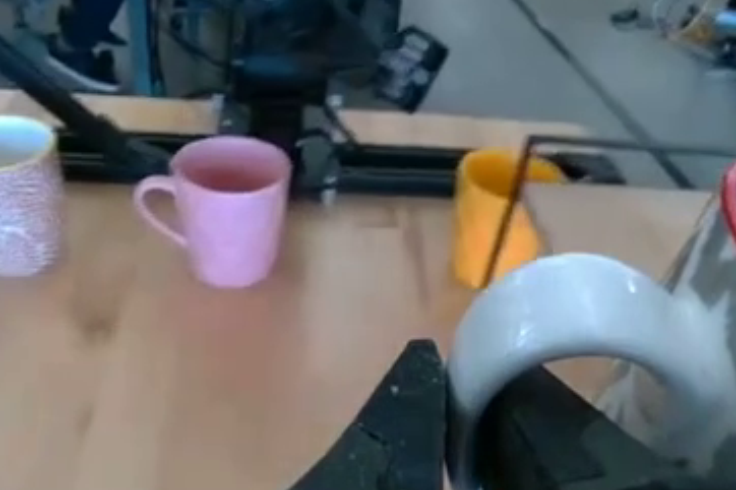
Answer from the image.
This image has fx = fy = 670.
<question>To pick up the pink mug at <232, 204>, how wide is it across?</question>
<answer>approx. 10.9 centimetres</answer>
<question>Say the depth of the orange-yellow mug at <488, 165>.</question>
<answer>approx. 57.4 centimetres</answer>
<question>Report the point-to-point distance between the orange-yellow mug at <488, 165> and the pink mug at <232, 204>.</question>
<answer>approx. 22.5 centimetres</answer>
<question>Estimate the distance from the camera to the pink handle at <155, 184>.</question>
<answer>approx. 51.2 centimetres</answer>
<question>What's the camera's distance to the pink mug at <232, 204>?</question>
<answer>approx. 48.6 centimetres</answer>
